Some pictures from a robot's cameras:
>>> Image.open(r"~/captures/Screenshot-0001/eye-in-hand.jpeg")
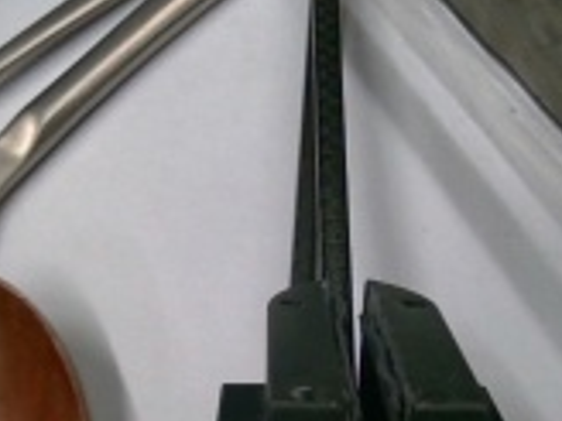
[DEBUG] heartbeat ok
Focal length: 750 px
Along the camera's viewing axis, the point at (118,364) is 5.6 in out.
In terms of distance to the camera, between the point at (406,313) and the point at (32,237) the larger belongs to the point at (32,237).
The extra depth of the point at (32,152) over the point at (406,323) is 3.3 in.
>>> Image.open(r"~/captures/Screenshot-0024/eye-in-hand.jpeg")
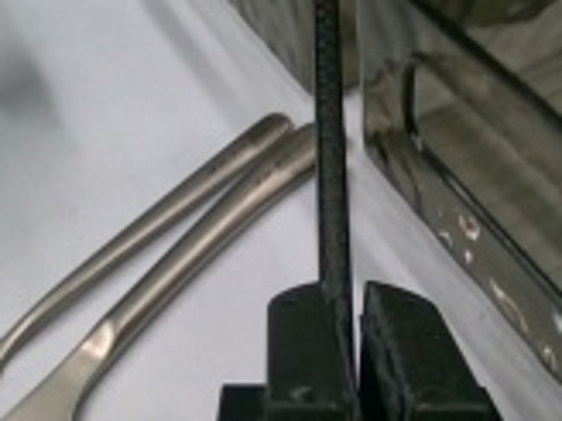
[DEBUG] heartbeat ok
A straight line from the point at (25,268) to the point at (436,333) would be 7.6 in long.
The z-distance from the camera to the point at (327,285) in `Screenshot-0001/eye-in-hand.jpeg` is 3.8 in.
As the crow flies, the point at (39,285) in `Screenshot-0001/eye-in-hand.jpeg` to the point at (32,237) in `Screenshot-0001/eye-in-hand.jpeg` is 0.5 in.
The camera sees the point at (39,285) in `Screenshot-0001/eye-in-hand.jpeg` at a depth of 6.1 in.
